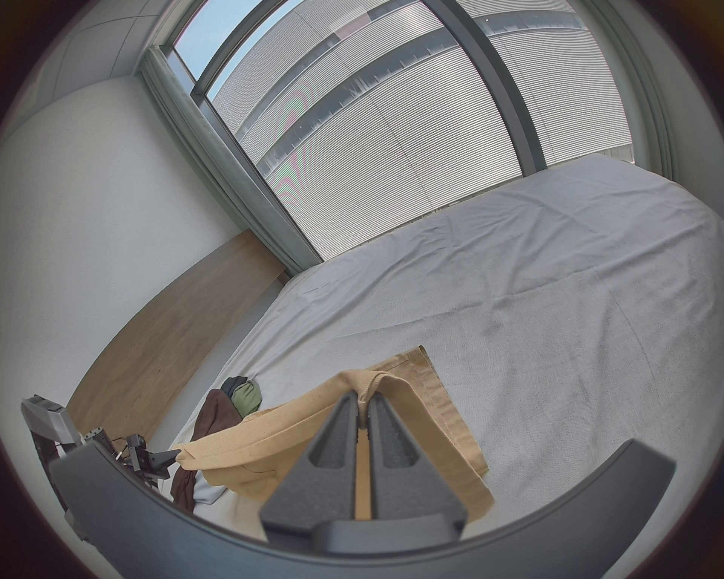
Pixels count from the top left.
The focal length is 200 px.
<question>Say how far pixel column 220, row 274 is from pixel column 418, row 239.
(A) 70.5 inches (B) 41.8 inches</question>
<answer>B</answer>
<question>distance pixel column 463, row 211 and pixel column 359, row 228
(A) 24.0 inches (B) 77.0 inches (C) 43.0 inches</question>
<answer>A</answer>
<question>what is distance of pixel column 359, row 228 to the camera
(A) 65.2 inches (B) 44.7 inches (C) 30.6 inches (D) 21.0 inches</question>
<answer>B</answer>
<question>Let me know the depth of pixel column 363, row 333.
(A) 18.1 inches (B) 44.8 inches (C) 28.5 inches (D) 70.4 inches</question>
<answer>A</answer>
